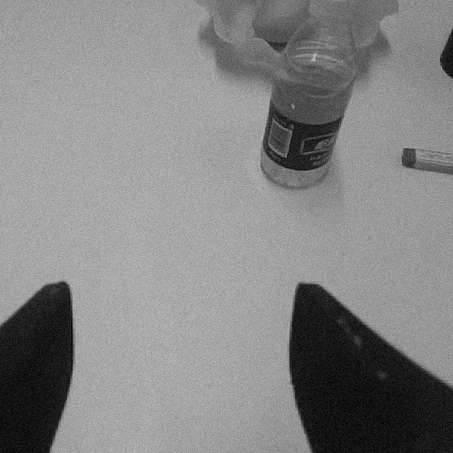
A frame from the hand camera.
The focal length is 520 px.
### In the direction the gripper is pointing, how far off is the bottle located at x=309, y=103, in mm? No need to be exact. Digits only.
278

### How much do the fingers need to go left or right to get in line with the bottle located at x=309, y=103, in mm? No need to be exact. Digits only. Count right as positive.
98

